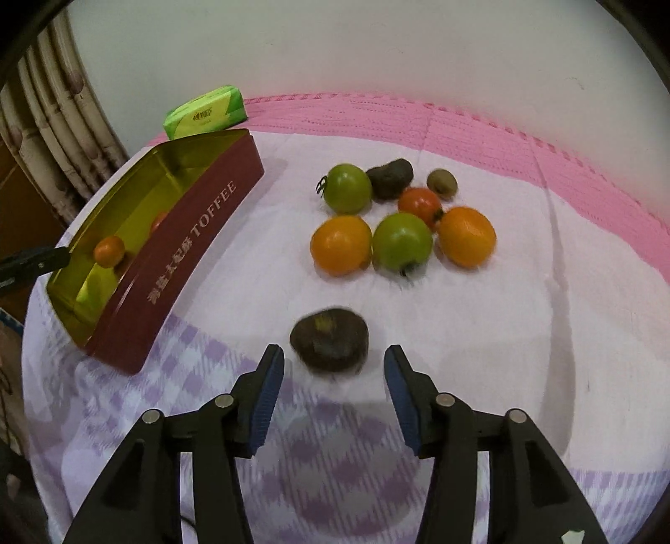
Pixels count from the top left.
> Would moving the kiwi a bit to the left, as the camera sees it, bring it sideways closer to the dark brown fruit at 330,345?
Yes
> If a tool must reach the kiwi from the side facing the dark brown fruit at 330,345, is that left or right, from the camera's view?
Left
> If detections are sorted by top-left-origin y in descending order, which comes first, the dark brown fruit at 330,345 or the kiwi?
The dark brown fruit
